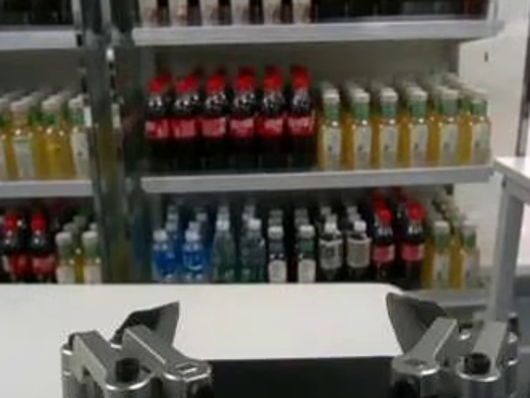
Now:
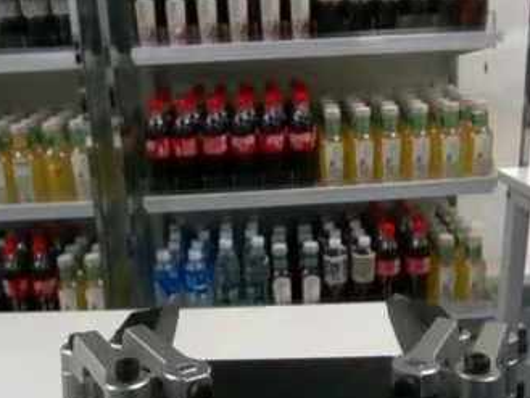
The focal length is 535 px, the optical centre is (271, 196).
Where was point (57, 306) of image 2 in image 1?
[54, 283]
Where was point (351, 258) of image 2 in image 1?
[347, 243]
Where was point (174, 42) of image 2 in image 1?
[175, 23]
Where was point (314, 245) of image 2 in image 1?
[310, 230]
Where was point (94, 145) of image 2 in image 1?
[93, 125]
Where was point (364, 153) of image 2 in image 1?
[362, 140]
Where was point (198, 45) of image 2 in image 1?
[199, 27]
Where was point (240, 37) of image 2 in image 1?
[241, 20]
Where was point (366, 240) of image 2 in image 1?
[362, 226]
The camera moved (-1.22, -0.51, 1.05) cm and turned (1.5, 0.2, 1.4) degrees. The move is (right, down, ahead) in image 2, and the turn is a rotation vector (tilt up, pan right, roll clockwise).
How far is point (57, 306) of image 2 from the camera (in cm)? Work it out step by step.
In image 1: (54, 283)
Lens distortion: small
Without the rotation = (54, 283) rotated by (-1.5, -0.2, -1.4) degrees = (53, 303)
Shift in x = 53 - 57 = -4 px, too small to triangulate
Depth by eye ≈ 138.8 cm
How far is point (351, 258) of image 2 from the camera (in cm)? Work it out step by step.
In image 1: (347, 243)
Lens distortion: small
Without the rotation = (347, 243) rotated by (-1.5, -0.2, -1.4) degrees = (347, 255)
Shift in x = 347 - 351 = -4 px, too small to triangulate
Depth by eye ≈ 136.4 cm
